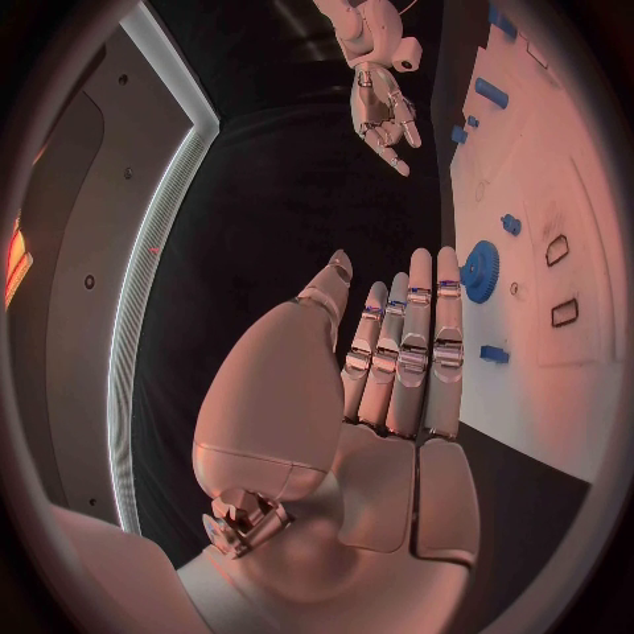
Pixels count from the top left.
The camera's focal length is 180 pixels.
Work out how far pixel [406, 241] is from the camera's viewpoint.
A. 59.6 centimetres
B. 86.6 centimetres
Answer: A
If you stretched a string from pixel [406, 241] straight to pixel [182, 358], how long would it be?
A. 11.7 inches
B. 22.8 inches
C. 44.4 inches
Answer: C
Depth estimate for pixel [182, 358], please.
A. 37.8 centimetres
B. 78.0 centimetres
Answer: B
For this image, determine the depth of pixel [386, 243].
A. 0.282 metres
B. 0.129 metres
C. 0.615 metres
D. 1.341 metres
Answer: C
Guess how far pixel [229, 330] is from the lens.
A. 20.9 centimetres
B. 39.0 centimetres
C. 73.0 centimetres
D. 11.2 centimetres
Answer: C
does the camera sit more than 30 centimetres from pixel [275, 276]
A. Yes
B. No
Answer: A
